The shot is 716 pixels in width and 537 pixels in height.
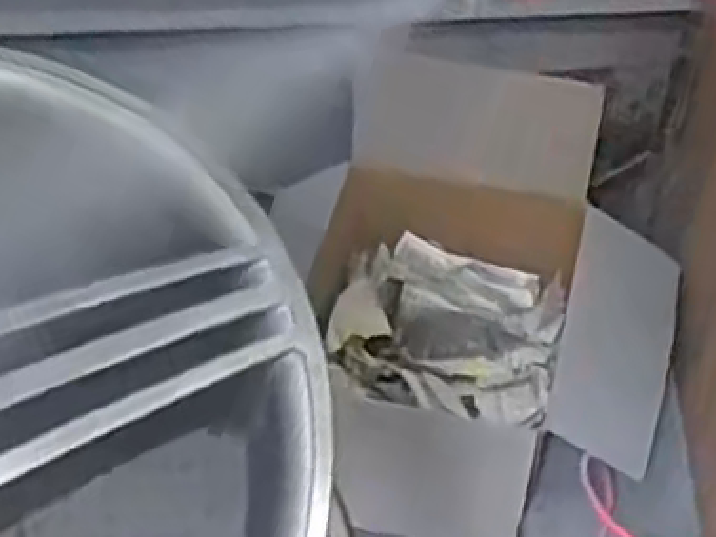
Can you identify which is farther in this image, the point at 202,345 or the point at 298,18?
the point at 298,18

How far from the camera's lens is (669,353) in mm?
1440

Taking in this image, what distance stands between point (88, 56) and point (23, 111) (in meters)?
0.820

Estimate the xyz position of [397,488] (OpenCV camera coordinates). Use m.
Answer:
(0.046, 0.258, 1.259)

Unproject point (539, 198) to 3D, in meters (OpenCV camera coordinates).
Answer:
(0.243, -0.092, 1.437)

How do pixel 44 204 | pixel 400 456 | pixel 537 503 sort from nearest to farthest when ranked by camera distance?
pixel 44 204 < pixel 400 456 < pixel 537 503

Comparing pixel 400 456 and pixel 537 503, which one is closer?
pixel 400 456

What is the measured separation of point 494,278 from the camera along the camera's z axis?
1478 mm

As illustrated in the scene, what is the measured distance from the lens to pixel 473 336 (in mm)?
1460

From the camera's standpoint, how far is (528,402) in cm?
139.8

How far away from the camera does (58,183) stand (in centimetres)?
59.5

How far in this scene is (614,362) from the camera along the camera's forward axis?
144.4 cm

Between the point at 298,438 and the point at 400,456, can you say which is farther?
the point at 400,456

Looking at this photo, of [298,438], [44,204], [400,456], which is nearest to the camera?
[298,438]

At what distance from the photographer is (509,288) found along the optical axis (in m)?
1.466

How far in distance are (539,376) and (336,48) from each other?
481 mm

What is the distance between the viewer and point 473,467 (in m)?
1.264

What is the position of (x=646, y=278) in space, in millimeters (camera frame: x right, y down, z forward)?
(392, 14, 1447)

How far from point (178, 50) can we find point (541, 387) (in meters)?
0.614

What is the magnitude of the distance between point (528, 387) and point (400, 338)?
211 mm

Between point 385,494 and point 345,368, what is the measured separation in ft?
0.636

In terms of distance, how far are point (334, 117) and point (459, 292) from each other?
28.9 centimetres

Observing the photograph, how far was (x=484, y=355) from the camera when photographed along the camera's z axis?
147.1 centimetres
